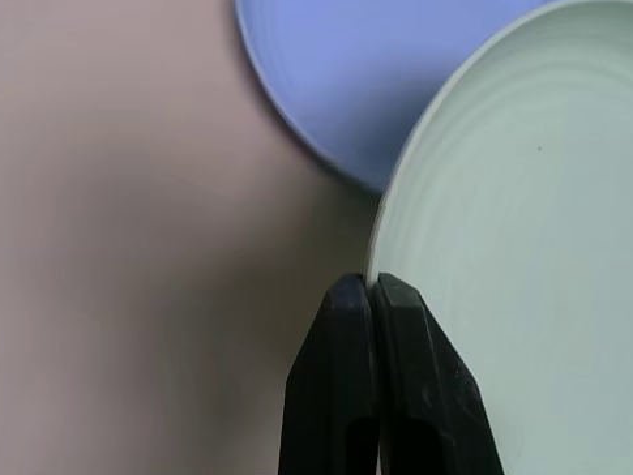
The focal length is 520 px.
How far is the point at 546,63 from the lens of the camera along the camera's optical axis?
14.2cm

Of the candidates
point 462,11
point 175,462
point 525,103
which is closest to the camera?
point 525,103

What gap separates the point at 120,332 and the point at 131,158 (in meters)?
0.07

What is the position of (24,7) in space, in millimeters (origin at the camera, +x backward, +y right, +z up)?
(-213, -123, 97)

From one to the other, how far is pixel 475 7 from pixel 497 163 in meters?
0.18

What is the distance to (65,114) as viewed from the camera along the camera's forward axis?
20.8cm

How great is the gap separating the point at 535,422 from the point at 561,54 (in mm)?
108

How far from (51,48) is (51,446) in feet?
0.52

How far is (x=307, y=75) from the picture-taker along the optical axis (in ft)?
0.80

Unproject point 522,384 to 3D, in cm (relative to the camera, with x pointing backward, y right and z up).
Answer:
(-15.2, 6.1, -4.4)

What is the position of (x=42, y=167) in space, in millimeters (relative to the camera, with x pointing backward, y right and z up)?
(-201, -108, 28)

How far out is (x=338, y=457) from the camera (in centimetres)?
7.0

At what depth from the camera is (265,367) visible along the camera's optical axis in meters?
0.21

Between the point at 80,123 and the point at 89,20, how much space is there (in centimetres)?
4.9

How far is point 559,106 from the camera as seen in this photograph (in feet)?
0.49

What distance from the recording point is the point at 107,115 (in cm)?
21.3

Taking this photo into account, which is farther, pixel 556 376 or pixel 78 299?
pixel 78 299

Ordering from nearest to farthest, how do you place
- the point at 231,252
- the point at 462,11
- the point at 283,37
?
the point at 231,252
the point at 283,37
the point at 462,11

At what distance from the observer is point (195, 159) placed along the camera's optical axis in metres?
0.22

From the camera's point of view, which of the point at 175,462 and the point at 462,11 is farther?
the point at 462,11

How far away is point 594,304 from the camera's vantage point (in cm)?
16.0

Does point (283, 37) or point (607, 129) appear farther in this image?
point (283, 37)

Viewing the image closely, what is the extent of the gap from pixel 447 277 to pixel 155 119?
144mm
